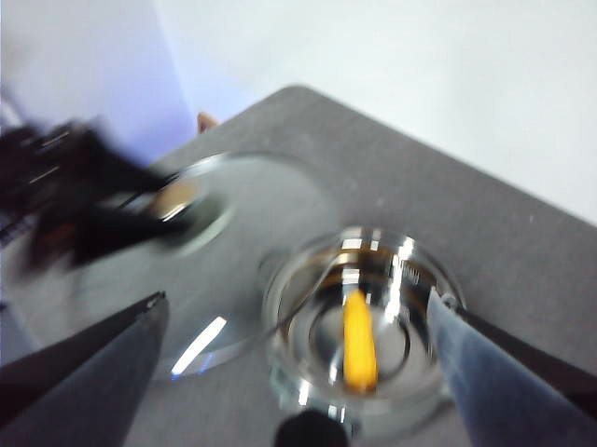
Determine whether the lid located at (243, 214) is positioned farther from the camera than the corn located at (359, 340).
yes
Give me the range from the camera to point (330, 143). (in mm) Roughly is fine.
approximately 898 mm
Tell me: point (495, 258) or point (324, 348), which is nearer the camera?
point (324, 348)
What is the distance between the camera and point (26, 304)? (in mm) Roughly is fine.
approximately 682 mm
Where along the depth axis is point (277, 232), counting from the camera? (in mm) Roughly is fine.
approximately 751 mm
